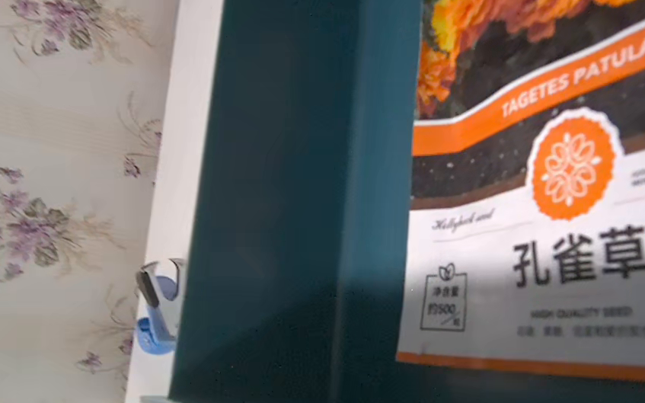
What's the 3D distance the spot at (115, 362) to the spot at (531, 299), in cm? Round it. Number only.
59
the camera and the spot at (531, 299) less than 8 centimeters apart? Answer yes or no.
No
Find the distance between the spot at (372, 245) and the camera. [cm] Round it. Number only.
18
